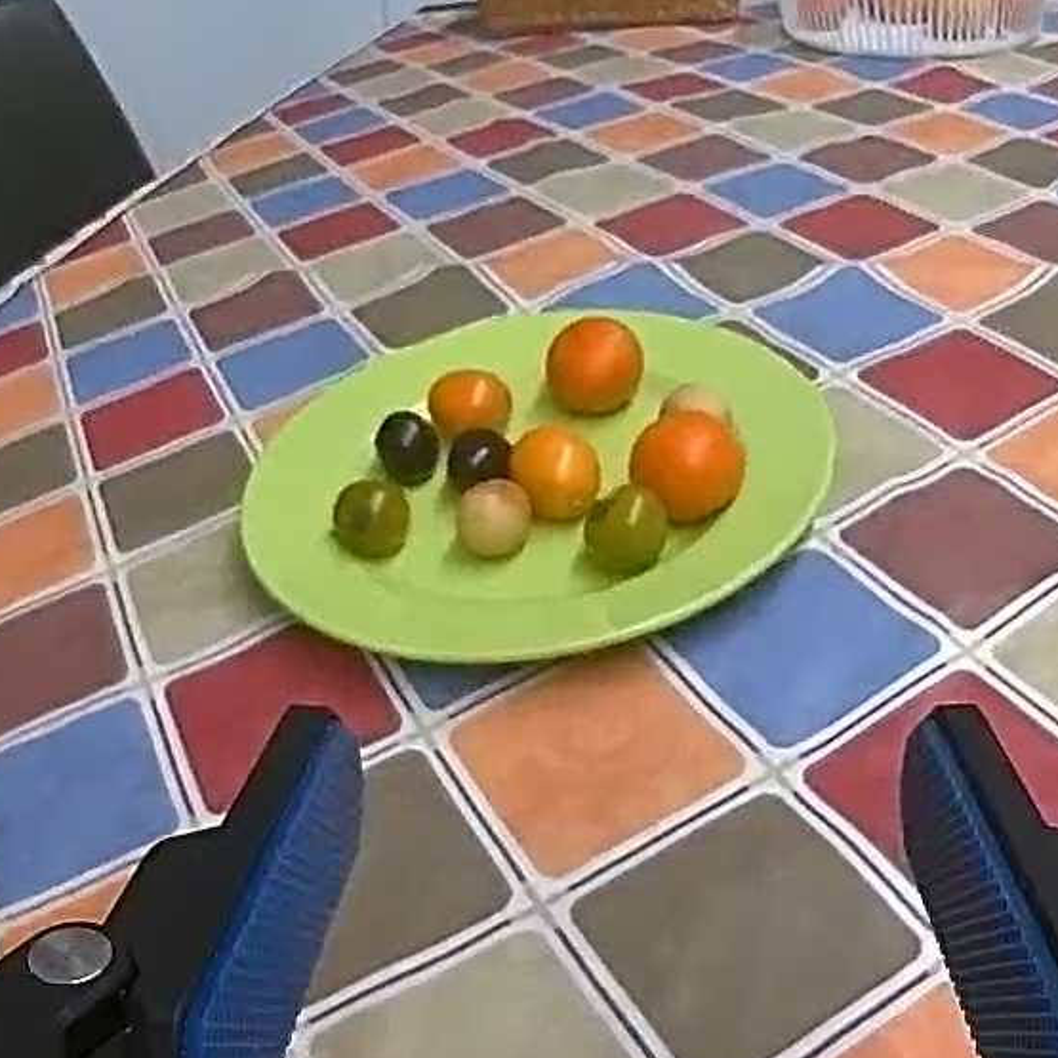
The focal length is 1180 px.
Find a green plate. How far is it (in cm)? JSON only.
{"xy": [427, 607], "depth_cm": 37.7}
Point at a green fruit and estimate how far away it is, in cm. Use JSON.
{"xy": [376, 521], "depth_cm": 40.3}
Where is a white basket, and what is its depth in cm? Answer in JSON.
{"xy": [874, 12], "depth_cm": 91.1}
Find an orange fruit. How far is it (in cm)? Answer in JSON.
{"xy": [683, 460], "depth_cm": 39.9}
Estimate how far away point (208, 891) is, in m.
0.09
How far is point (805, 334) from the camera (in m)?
0.54
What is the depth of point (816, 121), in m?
0.80
